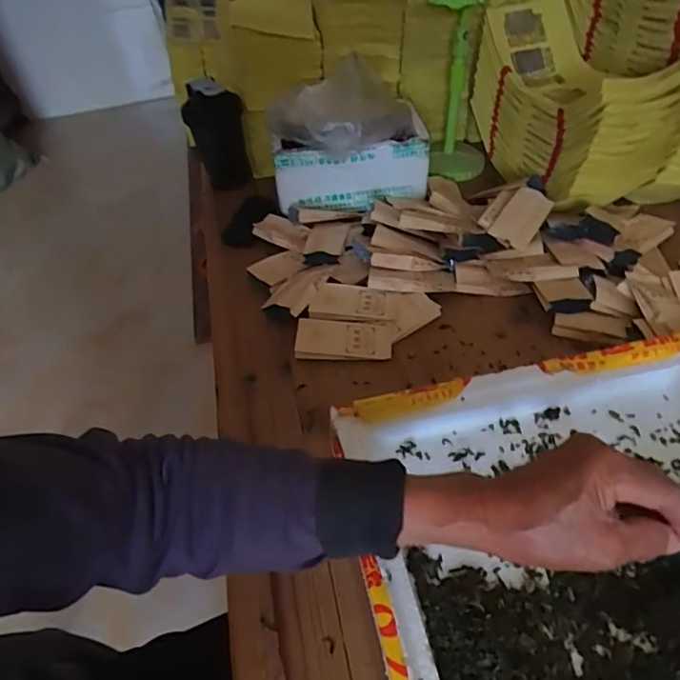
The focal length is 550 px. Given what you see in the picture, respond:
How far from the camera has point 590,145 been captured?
65.8 centimetres

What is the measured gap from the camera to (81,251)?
1645 mm

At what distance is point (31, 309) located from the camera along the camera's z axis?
1600 mm

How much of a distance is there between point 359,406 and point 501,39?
27.33 inches

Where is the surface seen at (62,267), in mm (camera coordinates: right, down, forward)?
(-836, -219, 1646)

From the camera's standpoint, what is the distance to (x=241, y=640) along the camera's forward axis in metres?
0.428

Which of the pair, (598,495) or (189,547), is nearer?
(598,495)

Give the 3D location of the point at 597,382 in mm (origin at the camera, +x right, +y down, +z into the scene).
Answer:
(252, 41, 534)

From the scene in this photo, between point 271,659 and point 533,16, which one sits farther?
point 533,16

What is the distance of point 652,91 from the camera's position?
60.5 centimetres

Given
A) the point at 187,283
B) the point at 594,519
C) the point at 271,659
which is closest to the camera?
the point at 594,519

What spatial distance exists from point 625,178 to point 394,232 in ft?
0.994

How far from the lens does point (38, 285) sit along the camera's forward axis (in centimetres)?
163.3

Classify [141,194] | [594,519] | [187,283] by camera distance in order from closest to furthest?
[594,519] → [187,283] → [141,194]

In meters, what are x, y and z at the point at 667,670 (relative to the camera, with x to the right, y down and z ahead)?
(0.222, 0.225, 0.371)

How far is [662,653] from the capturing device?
1.257ft

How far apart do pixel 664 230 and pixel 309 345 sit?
523 mm

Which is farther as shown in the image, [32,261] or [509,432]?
[32,261]

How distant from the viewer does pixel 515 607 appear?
15.99 inches

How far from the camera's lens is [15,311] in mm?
1608

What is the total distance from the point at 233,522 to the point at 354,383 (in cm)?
25.8

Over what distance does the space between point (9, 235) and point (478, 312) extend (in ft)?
5.339

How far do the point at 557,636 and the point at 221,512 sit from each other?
25.8 cm
